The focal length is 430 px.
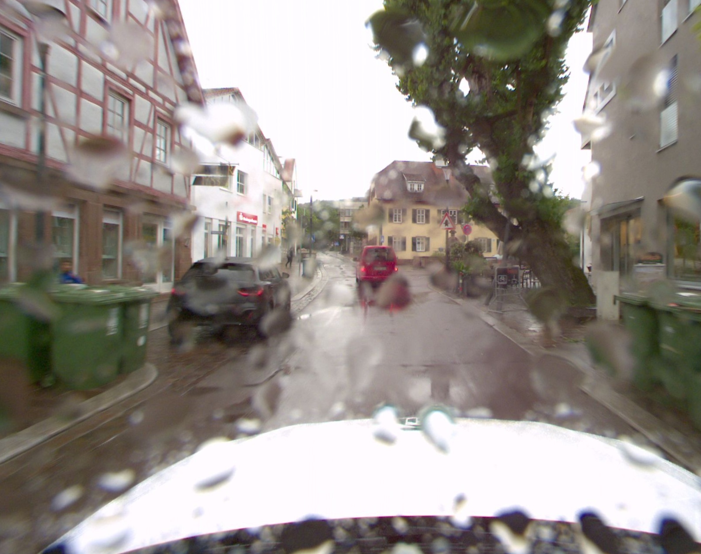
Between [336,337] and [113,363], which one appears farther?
[336,337]

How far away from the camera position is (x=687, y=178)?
9.49m

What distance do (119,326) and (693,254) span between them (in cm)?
1439

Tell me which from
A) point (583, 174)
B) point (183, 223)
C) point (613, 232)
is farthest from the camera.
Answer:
point (583, 174)

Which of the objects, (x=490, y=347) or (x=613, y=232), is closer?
(x=490, y=347)

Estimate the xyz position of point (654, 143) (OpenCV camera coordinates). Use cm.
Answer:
(895, -387, 1125)

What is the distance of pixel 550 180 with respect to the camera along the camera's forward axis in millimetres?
11474

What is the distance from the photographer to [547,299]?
1077 centimetres

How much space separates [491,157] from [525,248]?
2538 mm

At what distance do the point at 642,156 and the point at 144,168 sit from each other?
1451 centimetres

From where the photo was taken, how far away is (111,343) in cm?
557

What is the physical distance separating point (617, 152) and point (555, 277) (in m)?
7.14

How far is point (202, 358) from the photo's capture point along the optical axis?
25.5ft

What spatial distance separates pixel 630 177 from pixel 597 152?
12.7 ft

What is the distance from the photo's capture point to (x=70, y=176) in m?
9.69

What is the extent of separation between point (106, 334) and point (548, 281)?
9.55 metres

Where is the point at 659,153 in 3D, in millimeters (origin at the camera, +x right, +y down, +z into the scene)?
(8850, -3470, 10933)

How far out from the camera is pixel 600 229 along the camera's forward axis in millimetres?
16025

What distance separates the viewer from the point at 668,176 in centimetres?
1046

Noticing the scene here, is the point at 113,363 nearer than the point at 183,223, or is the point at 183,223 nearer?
the point at 113,363

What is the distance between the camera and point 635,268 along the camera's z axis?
802 cm

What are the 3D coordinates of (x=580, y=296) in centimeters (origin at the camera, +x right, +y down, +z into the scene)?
(591, 50, 1021)

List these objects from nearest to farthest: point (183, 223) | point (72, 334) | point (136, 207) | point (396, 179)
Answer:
point (72, 334) → point (136, 207) → point (183, 223) → point (396, 179)
